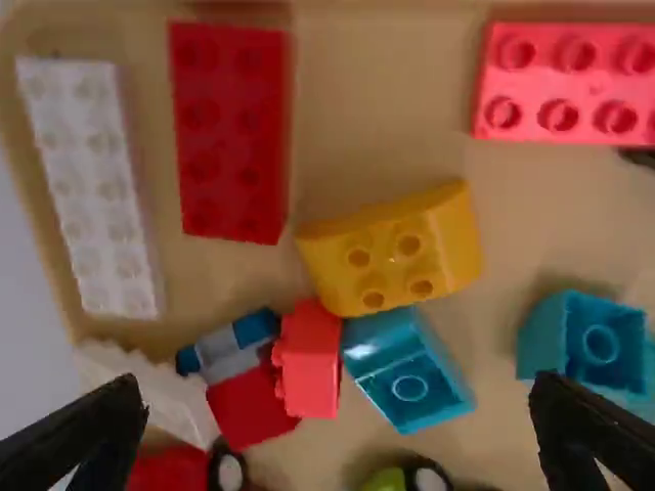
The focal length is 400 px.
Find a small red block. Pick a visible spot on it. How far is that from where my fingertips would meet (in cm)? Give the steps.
Where the fingertips would meet: at (338, 394), depth: about 9.5 cm
Small red block: at (309, 369), depth: about 14.4 cm
Ahead = object depth - fingertip depth = 14.4 - 9.5 = 4.9 cm
Right of the fingertips: about -1.0 cm
Down from the fingertips: about 0.9 cm
Distance = sqrt(ahead^2 + right^2 + down^2) = sqrt(4.9^2 + (-1.0)^2 + 0.9^2) = 5.1 cm
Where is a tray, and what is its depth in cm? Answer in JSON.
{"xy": [379, 83], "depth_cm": 12.9}
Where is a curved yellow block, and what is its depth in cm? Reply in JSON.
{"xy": [399, 251], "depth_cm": 13.3}
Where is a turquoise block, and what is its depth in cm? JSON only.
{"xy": [394, 331], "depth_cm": 14.6}
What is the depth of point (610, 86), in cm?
11.4
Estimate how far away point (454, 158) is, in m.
0.137
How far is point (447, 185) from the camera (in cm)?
13.9
